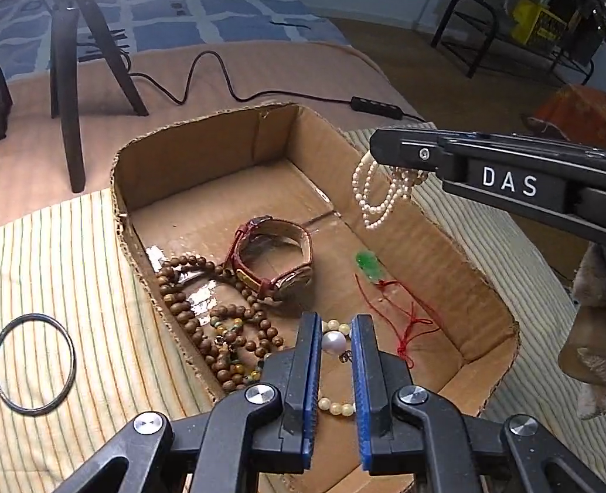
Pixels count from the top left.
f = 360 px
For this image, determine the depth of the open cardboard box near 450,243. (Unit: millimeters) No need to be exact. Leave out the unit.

230

